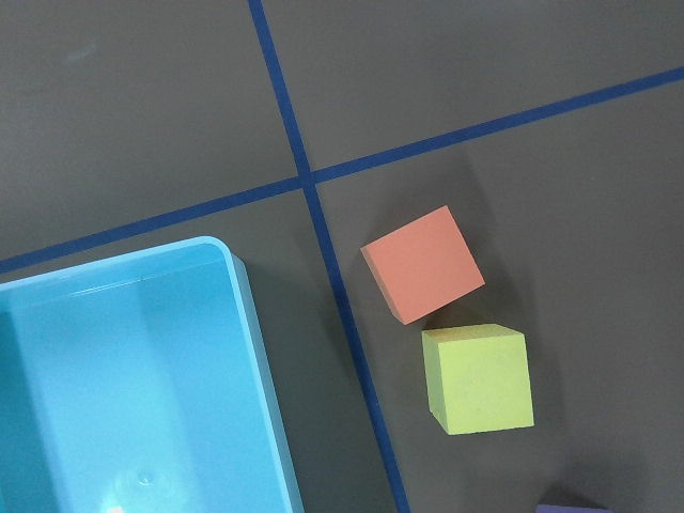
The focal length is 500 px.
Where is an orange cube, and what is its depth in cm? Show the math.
Pixel: (423, 265)
Edge pixels: (403, 227), (443, 306)
Size in pixels = √((443 − 403)² + (306 − 227)²) = 89 px
Physical size ≈ 6.1 cm
Distance from the camera = focal length × physical size / size in pixels = 500 × 6.1 / 89 = 34.3 cm
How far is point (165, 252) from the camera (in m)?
0.294
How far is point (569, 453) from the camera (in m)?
0.402
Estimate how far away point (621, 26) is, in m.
0.403
